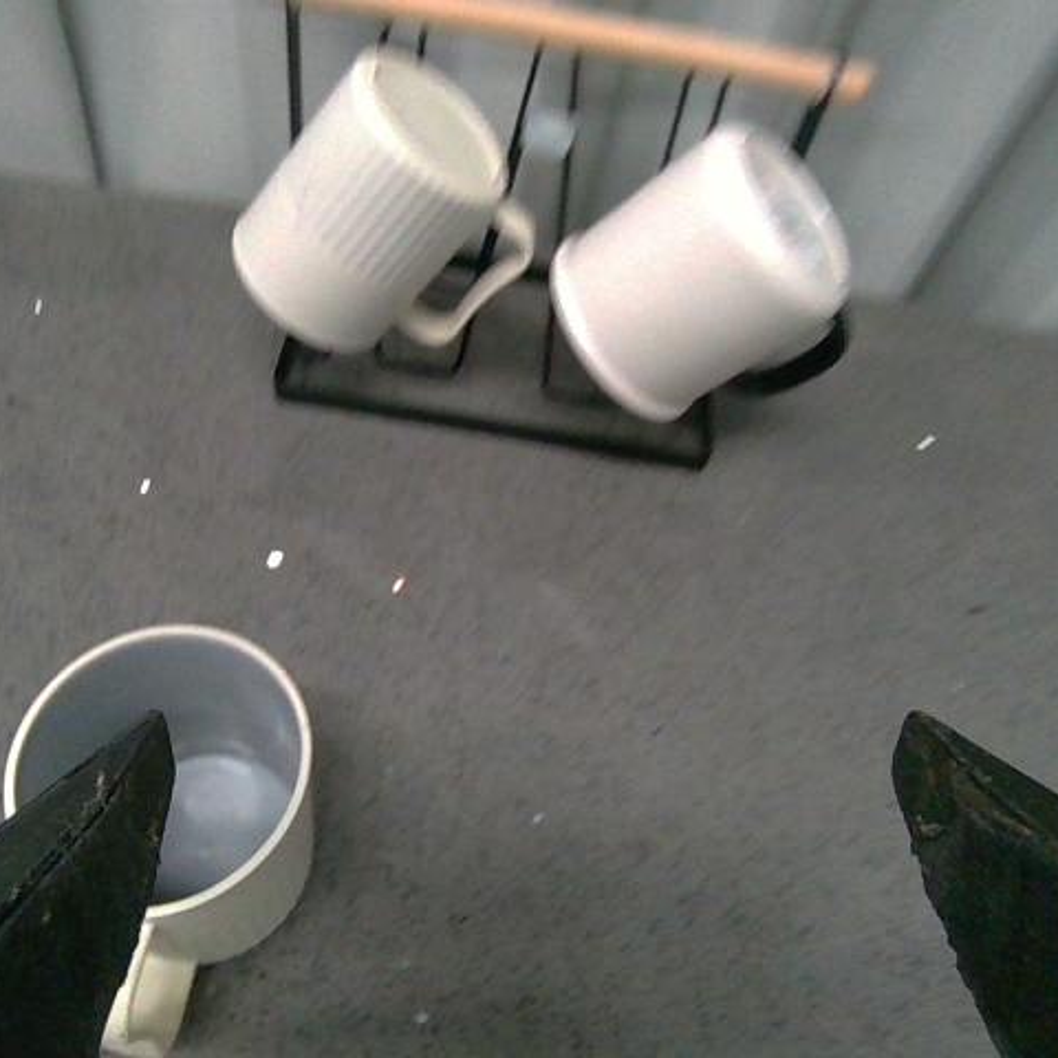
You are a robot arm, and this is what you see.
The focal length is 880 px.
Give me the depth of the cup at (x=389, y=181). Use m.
About 0.33 metres.

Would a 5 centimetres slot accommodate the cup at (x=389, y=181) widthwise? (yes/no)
No.

